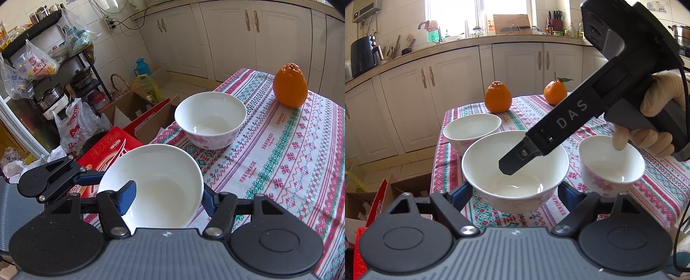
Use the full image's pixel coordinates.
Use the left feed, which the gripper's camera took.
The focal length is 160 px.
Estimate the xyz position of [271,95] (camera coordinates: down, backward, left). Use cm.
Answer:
(-12.0, -29.7, -24.0)

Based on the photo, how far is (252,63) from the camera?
33.45 inches

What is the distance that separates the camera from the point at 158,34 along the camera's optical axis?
1269 millimetres

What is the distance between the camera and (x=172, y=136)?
0.300m

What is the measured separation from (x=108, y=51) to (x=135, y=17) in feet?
1.502

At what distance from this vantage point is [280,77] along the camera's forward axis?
23.2 centimetres

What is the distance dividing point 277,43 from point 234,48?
32.9 cm

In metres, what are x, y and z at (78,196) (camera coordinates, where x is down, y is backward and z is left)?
(0.029, -0.082, 0.052)

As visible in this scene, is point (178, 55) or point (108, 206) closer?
point (108, 206)

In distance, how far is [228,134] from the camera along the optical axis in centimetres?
20.0

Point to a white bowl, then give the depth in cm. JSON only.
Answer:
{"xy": [164, 164], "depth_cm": 17.1}

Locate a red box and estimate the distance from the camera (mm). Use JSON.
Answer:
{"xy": [112, 148], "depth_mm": 550}

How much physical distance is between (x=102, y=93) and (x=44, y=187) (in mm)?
1315

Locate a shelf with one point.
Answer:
(35, 32)

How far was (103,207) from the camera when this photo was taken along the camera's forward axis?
75 mm

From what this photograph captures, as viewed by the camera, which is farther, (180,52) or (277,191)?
(180,52)

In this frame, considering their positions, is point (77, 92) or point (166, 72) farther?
point (166, 72)

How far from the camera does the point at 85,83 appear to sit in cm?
117.3

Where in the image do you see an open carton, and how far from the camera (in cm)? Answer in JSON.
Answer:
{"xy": [134, 107], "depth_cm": 102.3}

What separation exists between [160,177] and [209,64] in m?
1.255

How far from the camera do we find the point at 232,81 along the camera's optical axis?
0.362 m
